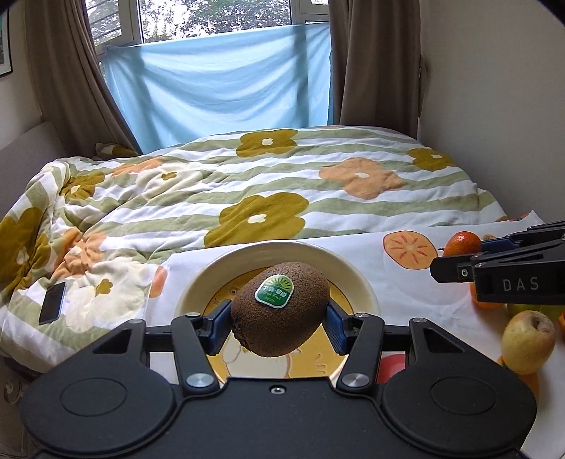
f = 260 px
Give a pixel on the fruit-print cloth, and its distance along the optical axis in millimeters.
(406, 272), 302mm

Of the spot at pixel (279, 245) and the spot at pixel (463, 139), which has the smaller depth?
the spot at pixel (279, 245)

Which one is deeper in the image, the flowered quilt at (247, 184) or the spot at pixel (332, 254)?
the flowered quilt at (247, 184)

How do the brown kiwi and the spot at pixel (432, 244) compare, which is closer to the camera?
the brown kiwi

